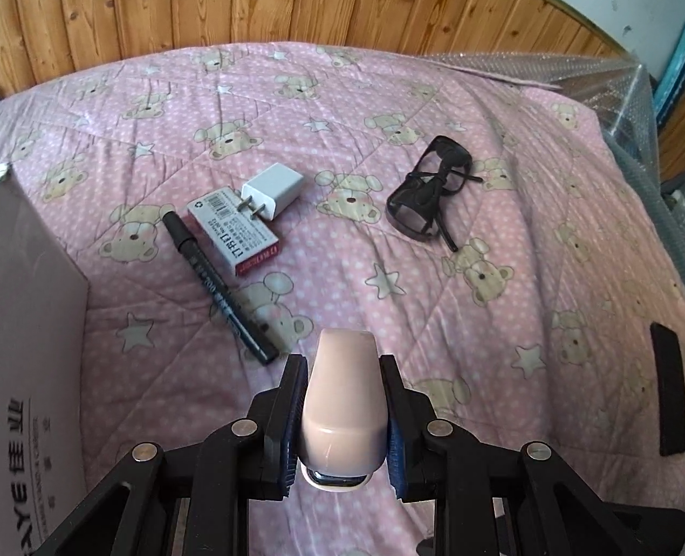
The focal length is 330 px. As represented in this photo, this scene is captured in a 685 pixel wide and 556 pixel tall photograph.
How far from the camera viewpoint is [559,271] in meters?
0.284

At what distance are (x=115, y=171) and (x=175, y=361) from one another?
0.190m

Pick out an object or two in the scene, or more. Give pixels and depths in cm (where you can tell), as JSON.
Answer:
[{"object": "white charger", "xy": [273, 191], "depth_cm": 22.9}, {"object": "pink bear quilt", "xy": [487, 279], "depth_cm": 25.6}, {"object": "black marker", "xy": [214, 283], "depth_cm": 19.8}, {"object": "staple box", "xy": [235, 234], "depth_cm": 21.5}, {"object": "cardboard box", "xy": [14, 331]}, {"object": "pale pink stapler", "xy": [343, 407], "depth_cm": 8.1}]

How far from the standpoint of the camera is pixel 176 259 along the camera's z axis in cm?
21.3

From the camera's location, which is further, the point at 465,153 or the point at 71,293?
the point at 465,153

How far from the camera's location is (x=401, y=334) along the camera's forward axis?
0.714 feet

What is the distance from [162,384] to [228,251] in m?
0.095

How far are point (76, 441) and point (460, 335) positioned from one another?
0.266m

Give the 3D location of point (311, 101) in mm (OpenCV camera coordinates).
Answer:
(-34, -199, 337)

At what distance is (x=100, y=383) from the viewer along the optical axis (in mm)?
160

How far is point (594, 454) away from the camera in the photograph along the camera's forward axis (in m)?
0.194

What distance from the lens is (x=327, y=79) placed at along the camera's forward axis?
36.8 cm

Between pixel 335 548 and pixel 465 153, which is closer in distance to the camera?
pixel 335 548

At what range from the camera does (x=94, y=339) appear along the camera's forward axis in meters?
0.172

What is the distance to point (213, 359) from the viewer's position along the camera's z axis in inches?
7.33

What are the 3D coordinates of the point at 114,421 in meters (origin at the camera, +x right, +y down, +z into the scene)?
(-0.137, 0.086, 0.152)

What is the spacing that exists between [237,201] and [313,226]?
60 mm

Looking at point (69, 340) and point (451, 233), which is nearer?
point (69, 340)
